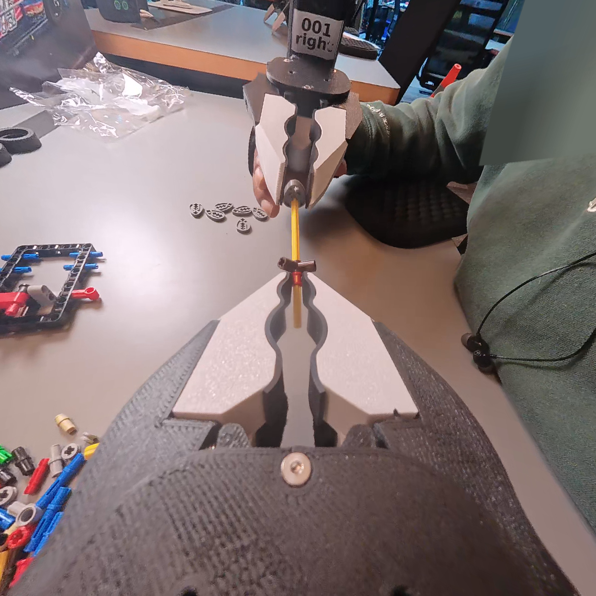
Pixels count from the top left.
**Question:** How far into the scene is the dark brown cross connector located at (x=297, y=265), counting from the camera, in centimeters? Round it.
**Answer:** Roughly 15 centimeters.

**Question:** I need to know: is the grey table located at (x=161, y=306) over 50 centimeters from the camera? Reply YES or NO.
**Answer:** NO.

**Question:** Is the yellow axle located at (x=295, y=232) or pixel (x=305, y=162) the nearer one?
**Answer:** The yellow axle located at (x=295, y=232).

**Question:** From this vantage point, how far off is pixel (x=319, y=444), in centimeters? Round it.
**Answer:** Roughly 16 centimeters.

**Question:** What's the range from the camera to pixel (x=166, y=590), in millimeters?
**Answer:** Roughly 37 millimeters.

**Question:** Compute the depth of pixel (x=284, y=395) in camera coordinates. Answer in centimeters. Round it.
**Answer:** Roughly 18 centimeters.

